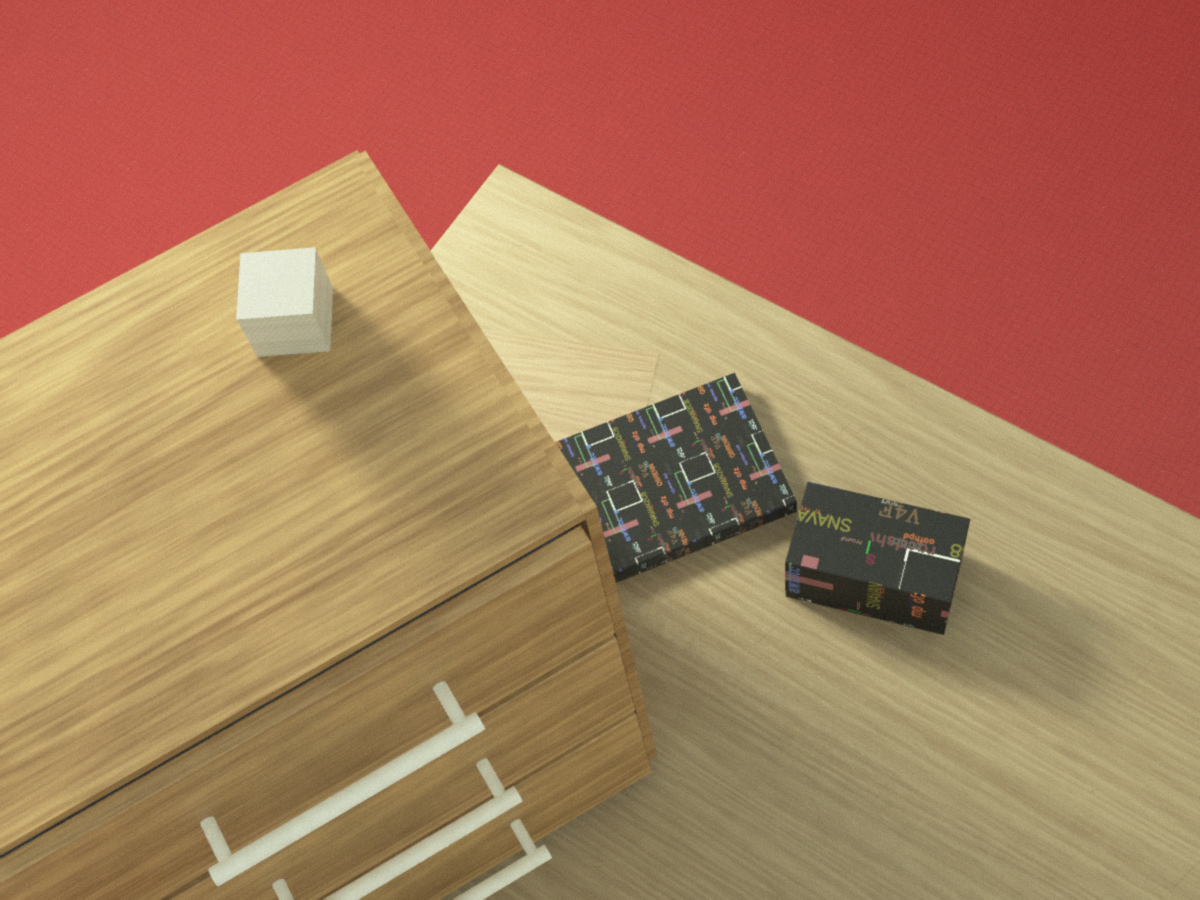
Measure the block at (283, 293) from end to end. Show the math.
True size ≈ 5.8 cm
Edge pixels: (280, 250), (288, 353)
Apparent size = √((288 − 280)² + (353 − 250)²) = 103 px
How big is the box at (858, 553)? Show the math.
True size ≈ 12.4 cm
Edge pixels: (792, 538), (957, 576)
Apparent size = √((957 − 792)² + (576 − 538)²) = 169 px
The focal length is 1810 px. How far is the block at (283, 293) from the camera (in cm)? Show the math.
Depth = focal length × true size ÷ apparent size = 1810 × 5.8 ÷ 103 = 101.9 cm
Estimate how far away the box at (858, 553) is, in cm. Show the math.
Depth = focal length × true size ÷ apparent size = 1810 × 12.4 ÷ 169 = 132.8 cm
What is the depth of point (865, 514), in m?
1.365
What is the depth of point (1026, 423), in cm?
214.4
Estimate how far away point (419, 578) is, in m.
0.952
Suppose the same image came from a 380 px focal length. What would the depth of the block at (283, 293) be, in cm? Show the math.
Depth = focal length × true size ÷ apparent size = 380 × 5.8 ÷ 103 = 21.4 cm
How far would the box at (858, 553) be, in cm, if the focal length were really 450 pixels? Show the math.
Depth = focal length × true size ÷ apparent size = 450 × 12.4 ÷ 169 = 33.0 cm
